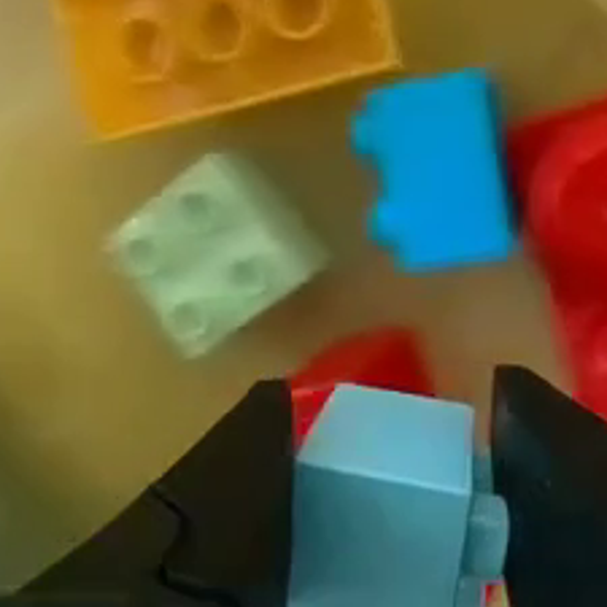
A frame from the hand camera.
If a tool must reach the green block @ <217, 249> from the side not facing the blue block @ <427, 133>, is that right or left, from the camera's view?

left

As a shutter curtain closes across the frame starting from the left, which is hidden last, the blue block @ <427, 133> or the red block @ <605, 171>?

the red block

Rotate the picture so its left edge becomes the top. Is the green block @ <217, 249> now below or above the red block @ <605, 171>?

above

